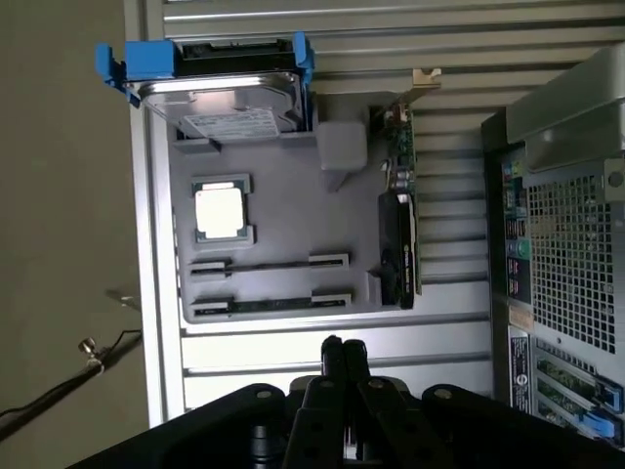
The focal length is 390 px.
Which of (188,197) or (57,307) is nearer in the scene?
(188,197)

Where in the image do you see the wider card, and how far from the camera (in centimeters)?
(399, 243), 29.0 centimeters

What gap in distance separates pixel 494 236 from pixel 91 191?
4.000 ft

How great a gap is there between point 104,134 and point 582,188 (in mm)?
1294

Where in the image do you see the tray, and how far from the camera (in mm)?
(293,196), 359 mm

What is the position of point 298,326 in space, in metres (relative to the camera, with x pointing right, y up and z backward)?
(-0.013, -0.085, -0.372)

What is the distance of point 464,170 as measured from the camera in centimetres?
36.7

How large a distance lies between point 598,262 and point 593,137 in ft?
0.254

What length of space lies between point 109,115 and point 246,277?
1099mm

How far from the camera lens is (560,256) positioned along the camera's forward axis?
276 mm

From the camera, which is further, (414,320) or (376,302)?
(414,320)

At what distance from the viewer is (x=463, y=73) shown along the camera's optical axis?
0.365 metres

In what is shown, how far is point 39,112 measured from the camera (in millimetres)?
1203

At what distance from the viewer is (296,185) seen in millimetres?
359

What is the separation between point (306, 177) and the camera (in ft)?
1.176

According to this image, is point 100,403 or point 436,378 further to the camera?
point 100,403

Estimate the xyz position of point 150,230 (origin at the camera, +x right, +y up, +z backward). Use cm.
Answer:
(-15.5, 0.8, -36.8)

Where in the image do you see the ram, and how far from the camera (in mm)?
(270, 305), 351 mm

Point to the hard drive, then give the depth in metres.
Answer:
(229, 104), 0.244 metres

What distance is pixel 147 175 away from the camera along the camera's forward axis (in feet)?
1.204

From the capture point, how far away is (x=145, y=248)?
368mm

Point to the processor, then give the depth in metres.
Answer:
(221, 210), 0.346 metres
